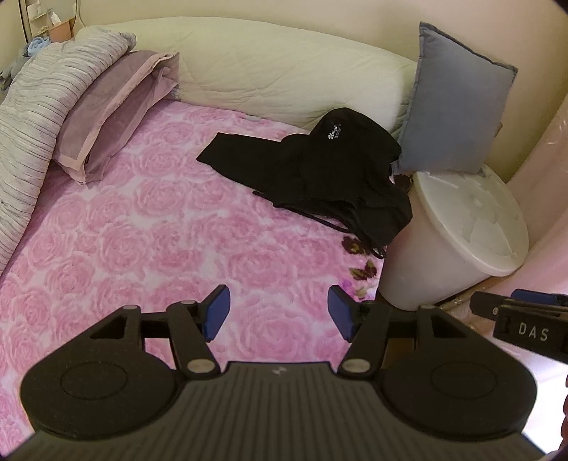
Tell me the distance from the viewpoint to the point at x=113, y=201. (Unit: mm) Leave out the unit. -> 547
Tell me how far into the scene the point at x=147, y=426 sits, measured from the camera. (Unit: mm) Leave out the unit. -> 38
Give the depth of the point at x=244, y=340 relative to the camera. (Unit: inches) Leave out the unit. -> 16.8
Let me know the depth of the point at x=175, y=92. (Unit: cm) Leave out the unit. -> 74.3
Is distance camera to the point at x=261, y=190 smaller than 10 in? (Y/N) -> N.
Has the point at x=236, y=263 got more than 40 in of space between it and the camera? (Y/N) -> N.
